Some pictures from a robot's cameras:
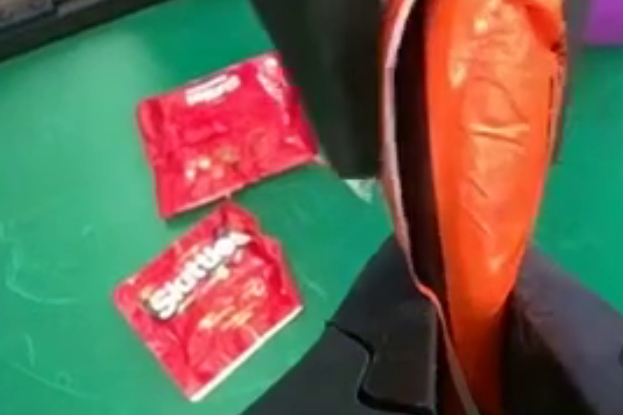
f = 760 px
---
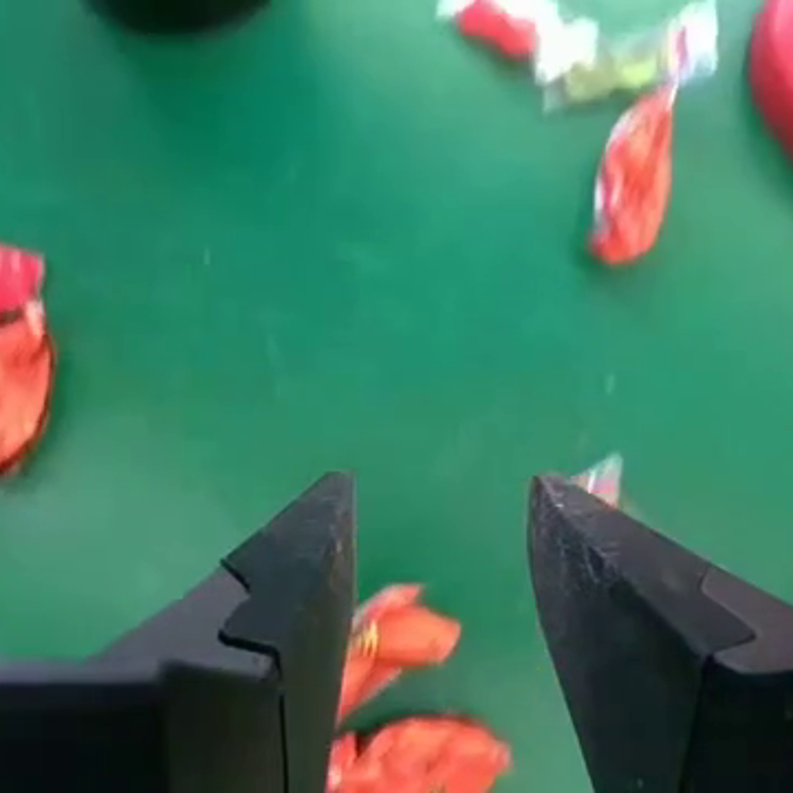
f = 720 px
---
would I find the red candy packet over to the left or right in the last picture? right
